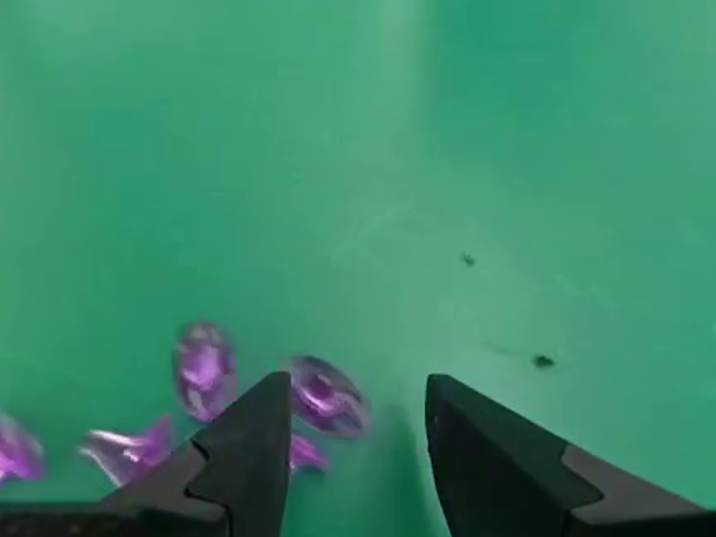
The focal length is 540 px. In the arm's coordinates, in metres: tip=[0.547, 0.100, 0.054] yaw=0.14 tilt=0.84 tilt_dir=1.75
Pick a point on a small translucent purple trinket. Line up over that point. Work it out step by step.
Small translucent purple trinket: pixel (206, 370)
Going straight down, the gripper lands at: (355, 423)
Offset right in the image: about -0.037 m
Offset up in the image: about 0.012 m
Image right, in the arm's axes = (cos(yaw), sin(yaw)) = (cos(0.14), sin(0.14)) = (0.990, 0.140)
Image up, in the arm's axes = (-sin(yaw), cos(yaw)) = (-0.140, 0.990)
Move = offset right * image right + offset up * image up = -0.037 * (0.990, 0.140) + 0.012 * (-0.140, 0.990) = (-0.038, 0.007) m
New position = tip + move = (0.547, 0.100) + (-0.038, 0.007) = (0.509, 0.107) m
Length of the move = sqrt((-0.038)^2 + 0.007^2) = 0.039 m
Lined up already (within 0.02 m)? 0.039 >= 0.02, so no
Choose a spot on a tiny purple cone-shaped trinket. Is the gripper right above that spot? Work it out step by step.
Tiny purple cone-shaped trinket: pixel (124, 454)
Going straight down, the gripper lands at: (355, 423)
Offset right in the image: about -0.055 m
Offset up in the image: about -0.007 m
Image right, in the arm's axes = (cos(yaw), sin(yaw)) = (cos(0.14), sin(0.14)) = (0.990, 0.140)
Image up, in the arm's axes = (-sin(yaw), cos(yaw)) = (-0.140, 0.990)
Move = offset right * image right + offset up * image up = -0.055 * (0.990, 0.140) + (-0.007) * (-0.140, 0.990) = (-0.053, -0.015) m
New position = tip + move = (0.547, 0.100) + (-0.053, -0.015) = (0.494, 0.085) m
Length of the move = sqrt((-0.053)^2 + (-0.015)^2) = 0.055 m
Lined up (within 0.02 m)? 0.055 >= 0.02, so no
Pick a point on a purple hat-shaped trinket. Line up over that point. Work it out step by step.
Purple hat-shaped trinket: pixel (5, 452)
Going straight down, the gripper lands at: (355, 423)
Offset right in the image: about -0.083 m
Offset up in the image: about -0.008 m
Image right, in the arm's axes = (cos(yaw), sin(yaw)) = (cos(0.14), sin(0.14)) = (0.990, 0.140)
Image up, in the arm's axes = (-sin(yaw), cos(yaw)) = (-0.140, 0.990)
Move = offset right * image right + offset up * image up = -0.083 * (0.990, 0.140) + (-0.008) * (-0.140, 0.990) = (-0.081, -0.020) m
New position = tip + move = (0.547, 0.100) + (-0.081, -0.020) = (0.466, 0.080) m
Length of the move = sqrt((-0.081)^2 + (-0.020)^2) = 0.083 m
Lined up already (within 0.02 m)? 0.083 >= 0.02, so no
